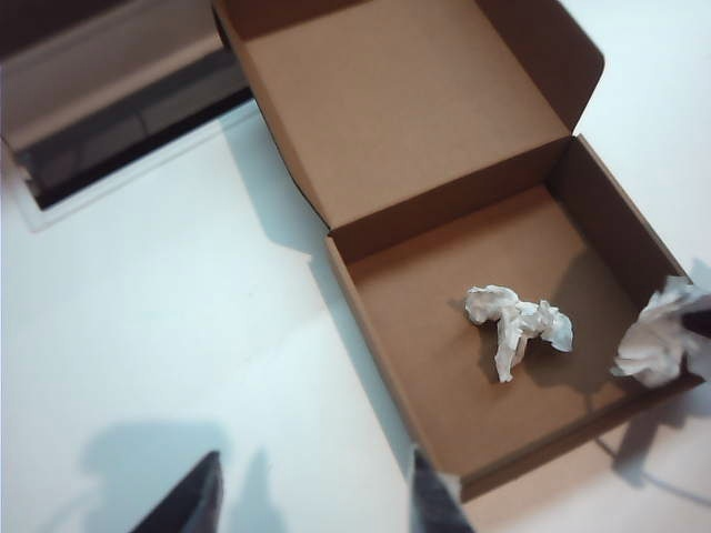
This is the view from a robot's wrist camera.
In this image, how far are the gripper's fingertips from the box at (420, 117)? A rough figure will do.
Roughly 32 centimeters.
